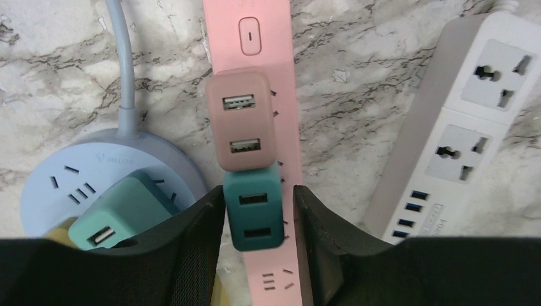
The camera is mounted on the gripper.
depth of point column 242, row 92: 10.7 cm.
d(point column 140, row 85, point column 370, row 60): 14.8 cm.
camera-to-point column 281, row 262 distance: 19.3 cm.
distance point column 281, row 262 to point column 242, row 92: 13.2 cm.
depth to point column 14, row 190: 18.9 cm.
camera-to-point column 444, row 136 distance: 16.7 cm.
